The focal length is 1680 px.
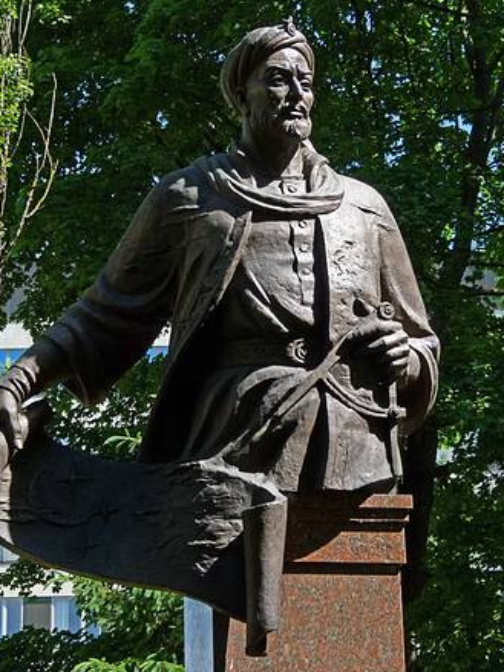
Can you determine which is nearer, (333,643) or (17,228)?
(333,643)

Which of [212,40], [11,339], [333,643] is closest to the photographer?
[333,643]

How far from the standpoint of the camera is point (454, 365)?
15455 mm

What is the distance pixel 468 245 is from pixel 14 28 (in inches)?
272

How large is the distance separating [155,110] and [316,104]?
6.29 feet

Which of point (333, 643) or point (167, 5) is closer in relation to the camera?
point (333, 643)

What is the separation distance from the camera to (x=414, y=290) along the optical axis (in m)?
5.72

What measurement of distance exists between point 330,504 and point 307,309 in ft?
2.01

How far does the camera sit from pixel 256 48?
5.59 m

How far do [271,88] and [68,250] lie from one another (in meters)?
12.4

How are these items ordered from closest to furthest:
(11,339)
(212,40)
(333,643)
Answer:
(333,643) → (212,40) → (11,339)

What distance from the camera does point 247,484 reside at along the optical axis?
16.6 feet

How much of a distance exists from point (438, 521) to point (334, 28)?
507 centimetres

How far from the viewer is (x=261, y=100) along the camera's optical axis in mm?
5570

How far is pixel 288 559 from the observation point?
514cm

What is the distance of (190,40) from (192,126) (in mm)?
923

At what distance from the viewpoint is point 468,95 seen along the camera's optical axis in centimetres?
1716

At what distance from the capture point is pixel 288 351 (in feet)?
17.3

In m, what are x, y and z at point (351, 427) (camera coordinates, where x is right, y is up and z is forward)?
(0.31, -0.28, 5.21)

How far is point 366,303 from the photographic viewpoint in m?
5.38

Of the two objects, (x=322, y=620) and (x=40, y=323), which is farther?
(x=40, y=323)

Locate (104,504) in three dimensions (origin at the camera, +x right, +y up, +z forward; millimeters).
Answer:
(-469, -537, 5362)

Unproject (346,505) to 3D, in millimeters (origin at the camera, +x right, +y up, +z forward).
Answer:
(293, -525, 5194)
